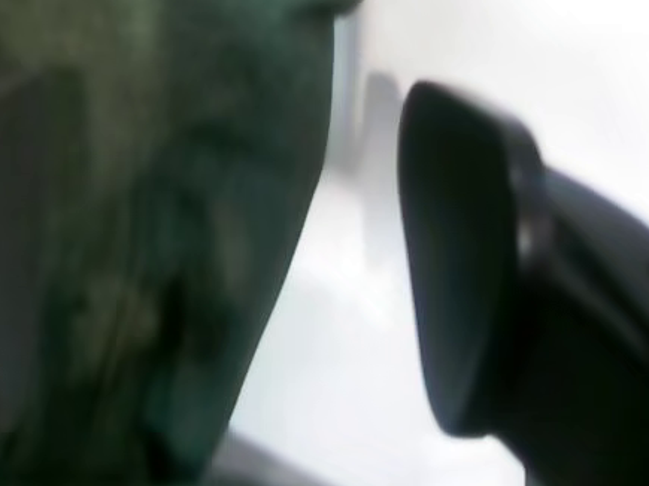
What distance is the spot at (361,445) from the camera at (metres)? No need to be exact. Roughly 0.20 meters.
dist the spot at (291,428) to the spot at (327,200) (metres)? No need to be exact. Roughly 0.06 meters.
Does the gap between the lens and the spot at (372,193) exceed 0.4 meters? No.
